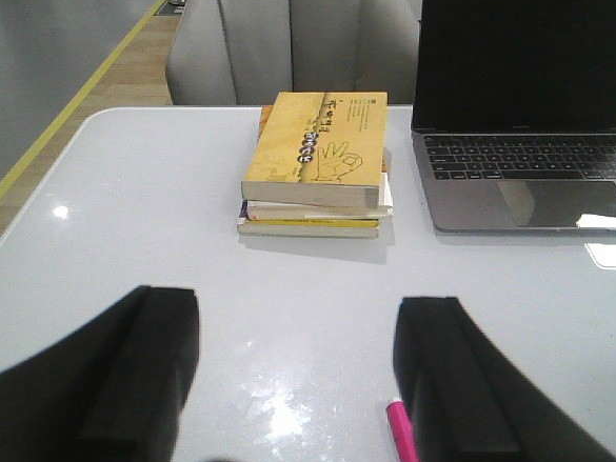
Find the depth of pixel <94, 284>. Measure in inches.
Somewhere near 20.2 inches.

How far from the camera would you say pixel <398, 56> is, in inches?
36.8 inches or so.

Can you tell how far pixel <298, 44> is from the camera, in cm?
101.4 centimetres from the camera.

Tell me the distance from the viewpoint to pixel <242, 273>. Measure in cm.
It's roughly 52.3 centimetres from the lens.

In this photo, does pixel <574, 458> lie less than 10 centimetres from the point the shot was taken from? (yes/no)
Yes

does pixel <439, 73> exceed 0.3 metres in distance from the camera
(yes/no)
Yes

